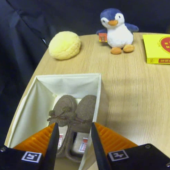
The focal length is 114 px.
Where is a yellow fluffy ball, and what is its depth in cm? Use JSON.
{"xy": [64, 45], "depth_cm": 52.8}
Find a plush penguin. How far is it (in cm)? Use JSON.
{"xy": [116, 32], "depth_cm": 43.1}
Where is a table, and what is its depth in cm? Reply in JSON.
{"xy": [161, 105], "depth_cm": 29.3}
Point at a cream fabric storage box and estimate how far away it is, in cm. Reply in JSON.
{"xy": [30, 105], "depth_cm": 31.2}
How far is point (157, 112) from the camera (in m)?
0.29
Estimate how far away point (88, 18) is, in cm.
66.8
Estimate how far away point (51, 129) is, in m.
0.13
